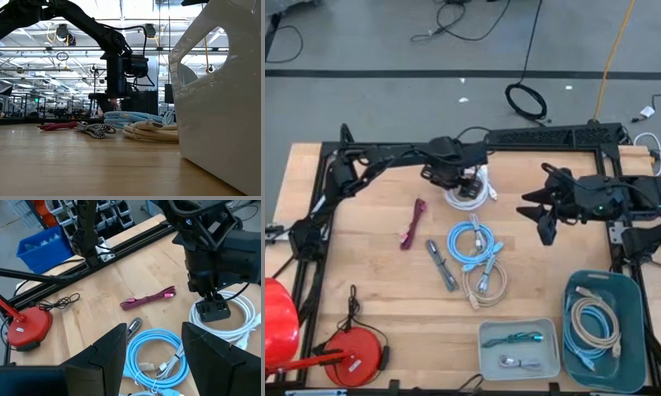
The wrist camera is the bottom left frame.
Forward gap along the gripper's axis between gripper tips and the coil at pixel (236, 324)? -> 26.8 cm from the fingertips.
Does the coil at pixel (236, 324) appear on the right-hand side relative to the gripper? -> yes
